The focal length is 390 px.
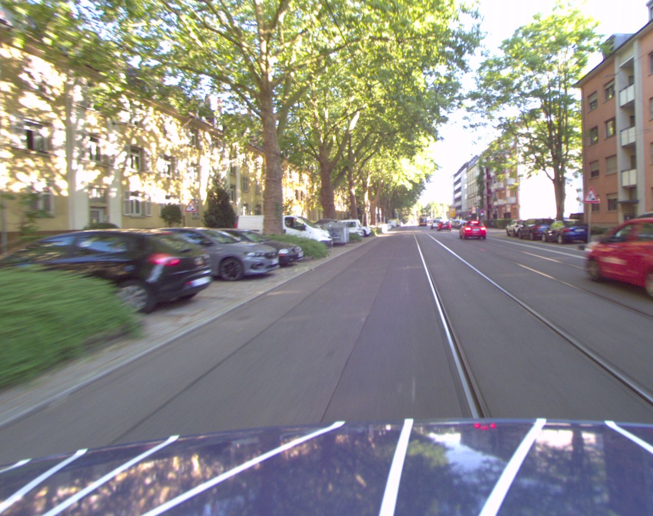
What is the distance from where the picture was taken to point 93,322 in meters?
5.88

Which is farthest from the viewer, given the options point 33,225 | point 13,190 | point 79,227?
point 79,227

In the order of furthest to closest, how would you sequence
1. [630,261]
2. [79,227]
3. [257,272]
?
1. [79,227]
2. [257,272]
3. [630,261]

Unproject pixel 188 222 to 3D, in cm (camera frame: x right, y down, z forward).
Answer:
(-1033, -302, 3418)

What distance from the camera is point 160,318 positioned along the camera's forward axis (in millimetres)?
8049

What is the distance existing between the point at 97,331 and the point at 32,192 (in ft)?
63.3

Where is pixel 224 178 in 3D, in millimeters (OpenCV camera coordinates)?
(-7610, -6467, 33200)

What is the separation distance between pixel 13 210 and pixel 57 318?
1873 centimetres

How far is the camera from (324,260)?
1722 centimetres

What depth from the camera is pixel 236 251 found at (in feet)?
37.2

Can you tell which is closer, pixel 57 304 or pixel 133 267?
pixel 57 304

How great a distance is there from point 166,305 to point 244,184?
3809cm

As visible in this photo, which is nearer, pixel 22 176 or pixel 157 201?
pixel 22 176

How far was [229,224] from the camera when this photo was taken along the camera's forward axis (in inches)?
1305

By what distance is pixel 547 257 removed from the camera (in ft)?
49.0

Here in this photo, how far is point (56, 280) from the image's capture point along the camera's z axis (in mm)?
7460

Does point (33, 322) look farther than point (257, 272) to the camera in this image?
No

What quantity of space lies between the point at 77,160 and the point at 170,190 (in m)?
8.40

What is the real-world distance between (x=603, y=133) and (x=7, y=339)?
1366 inches

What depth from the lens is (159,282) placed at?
7.41m

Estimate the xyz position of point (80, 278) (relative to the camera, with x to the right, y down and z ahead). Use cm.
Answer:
(-382, 27, 745)

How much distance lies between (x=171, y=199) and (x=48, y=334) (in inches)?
1130

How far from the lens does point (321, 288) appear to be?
1074 centimetres
